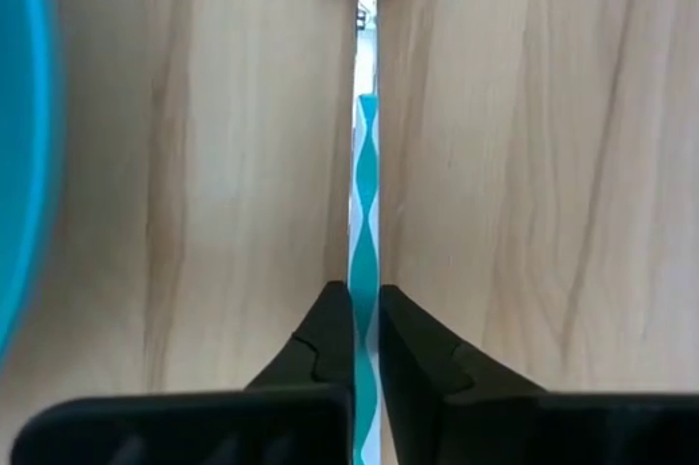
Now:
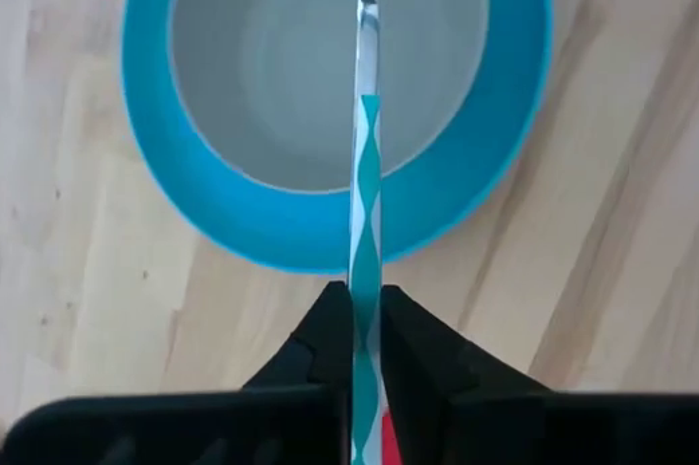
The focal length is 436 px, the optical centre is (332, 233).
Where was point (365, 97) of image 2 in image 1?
moved
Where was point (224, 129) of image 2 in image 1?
out of view
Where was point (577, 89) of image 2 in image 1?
[196, 24]
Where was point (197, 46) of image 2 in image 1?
out of view
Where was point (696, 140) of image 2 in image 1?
[445, 89]
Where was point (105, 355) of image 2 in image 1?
out of view
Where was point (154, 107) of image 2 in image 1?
out of view
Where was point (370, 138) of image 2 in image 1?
moved
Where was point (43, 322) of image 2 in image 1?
out of view
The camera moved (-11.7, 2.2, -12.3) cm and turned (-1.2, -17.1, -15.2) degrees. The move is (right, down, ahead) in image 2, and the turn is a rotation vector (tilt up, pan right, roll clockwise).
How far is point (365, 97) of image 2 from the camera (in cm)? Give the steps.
Match in image 1: it moved, so can't triangulate
Depth ≈ 10.4 cm
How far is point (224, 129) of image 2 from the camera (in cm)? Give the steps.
Match in image 1: out of view, so can't triangulate
Depth ≈ 24.0 cm
